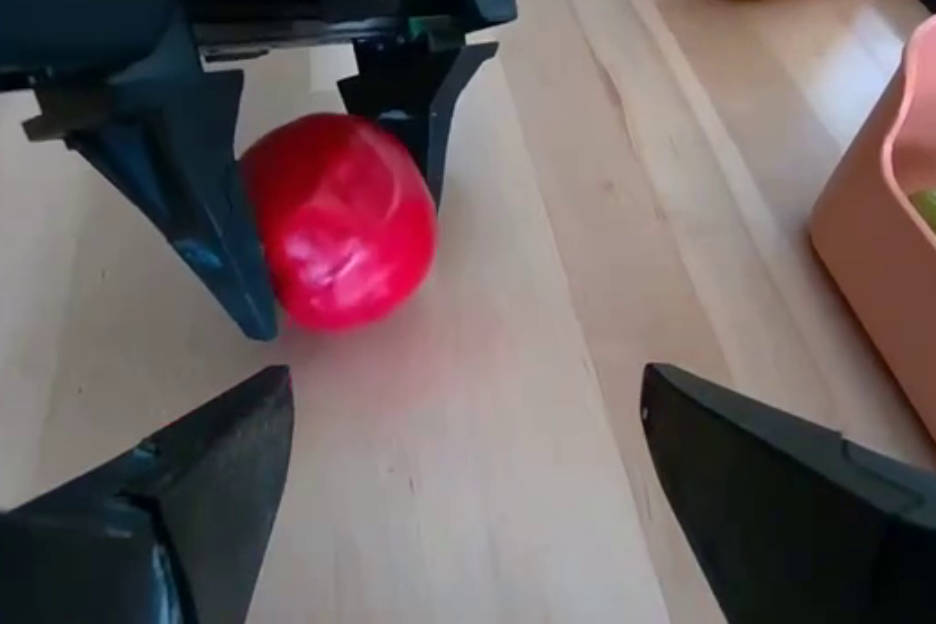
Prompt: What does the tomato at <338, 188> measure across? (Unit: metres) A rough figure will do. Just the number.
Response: 0.05

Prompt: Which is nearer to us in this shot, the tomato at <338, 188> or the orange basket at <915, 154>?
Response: tomato

